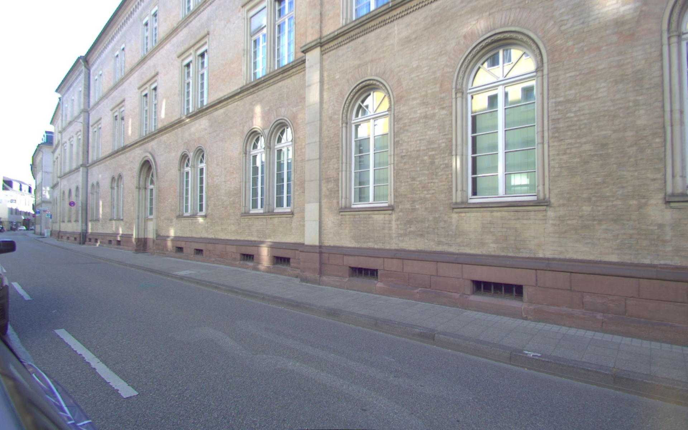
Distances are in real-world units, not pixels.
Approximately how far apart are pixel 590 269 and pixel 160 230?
55.8ft

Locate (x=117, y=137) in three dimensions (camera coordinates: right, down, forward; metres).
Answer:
(-13.85, -4.65, 22.37)

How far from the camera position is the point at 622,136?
482 cm

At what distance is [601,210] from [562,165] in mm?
811

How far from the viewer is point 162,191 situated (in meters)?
17.0

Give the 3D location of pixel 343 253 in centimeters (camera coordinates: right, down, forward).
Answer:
(12, 88, 822)

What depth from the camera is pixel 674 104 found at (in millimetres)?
4473

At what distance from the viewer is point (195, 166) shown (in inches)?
584

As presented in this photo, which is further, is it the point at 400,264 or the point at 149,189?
the point at 149,189

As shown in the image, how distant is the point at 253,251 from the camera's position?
37.1ft

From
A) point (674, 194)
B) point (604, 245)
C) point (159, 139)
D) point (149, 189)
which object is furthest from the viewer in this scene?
point (149, 189)

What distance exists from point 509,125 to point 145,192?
62.5 ft

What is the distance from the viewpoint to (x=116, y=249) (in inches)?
842

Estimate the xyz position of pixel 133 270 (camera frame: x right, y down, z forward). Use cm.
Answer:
(-752, 201, 1311)

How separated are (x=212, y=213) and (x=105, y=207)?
49.3ft

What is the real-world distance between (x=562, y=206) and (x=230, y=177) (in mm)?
10266

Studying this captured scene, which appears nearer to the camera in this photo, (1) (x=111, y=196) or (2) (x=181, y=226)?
(2) (x=181, y=226)

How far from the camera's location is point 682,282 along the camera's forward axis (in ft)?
14.2

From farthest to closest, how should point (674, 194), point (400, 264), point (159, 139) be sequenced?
1. point (159, 139)
2. point (400, 264)
3. point (674, 194)

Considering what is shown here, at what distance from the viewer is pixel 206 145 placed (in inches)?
550

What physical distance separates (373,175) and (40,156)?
6937 cm

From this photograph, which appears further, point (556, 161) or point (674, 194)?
point (556, 161)

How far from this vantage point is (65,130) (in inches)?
1282
